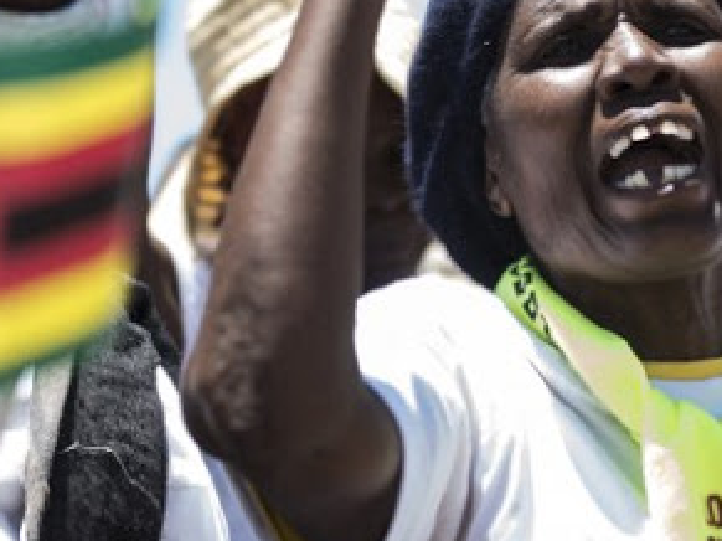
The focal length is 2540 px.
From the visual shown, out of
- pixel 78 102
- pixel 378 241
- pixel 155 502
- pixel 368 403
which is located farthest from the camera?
pixel 378 241

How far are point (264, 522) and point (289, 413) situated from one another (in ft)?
0.75

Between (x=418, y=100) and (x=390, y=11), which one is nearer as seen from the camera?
(x=418, y=100)

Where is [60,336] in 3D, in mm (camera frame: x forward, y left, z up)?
(2519, 292, -63)

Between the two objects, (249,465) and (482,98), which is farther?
(482,98)

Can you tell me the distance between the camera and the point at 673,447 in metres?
3.28

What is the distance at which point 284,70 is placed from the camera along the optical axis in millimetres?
2982

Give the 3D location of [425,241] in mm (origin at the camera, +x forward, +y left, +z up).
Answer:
(5673, -143, 63)

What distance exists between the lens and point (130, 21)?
2.56 meters

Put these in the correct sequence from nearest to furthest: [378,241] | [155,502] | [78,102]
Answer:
[78,102], [155,502], [378,241]

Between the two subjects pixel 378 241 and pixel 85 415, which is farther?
pixel 378 241

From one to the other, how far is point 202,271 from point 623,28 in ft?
7.27

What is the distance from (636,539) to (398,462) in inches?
14.9

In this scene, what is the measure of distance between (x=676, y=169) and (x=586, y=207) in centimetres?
14

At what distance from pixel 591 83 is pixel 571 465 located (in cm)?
56

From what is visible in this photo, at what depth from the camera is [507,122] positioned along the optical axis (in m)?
3.59

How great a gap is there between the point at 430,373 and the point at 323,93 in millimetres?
450

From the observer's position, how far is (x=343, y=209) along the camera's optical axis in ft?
9.54

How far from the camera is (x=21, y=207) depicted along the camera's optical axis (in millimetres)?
2493

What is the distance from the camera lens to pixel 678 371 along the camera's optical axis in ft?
11.5

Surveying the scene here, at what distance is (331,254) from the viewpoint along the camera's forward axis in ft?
9.46

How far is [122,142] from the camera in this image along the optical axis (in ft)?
8.51

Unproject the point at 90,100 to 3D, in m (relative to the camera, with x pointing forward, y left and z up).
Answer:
(2.53, 0.27, 0.17)
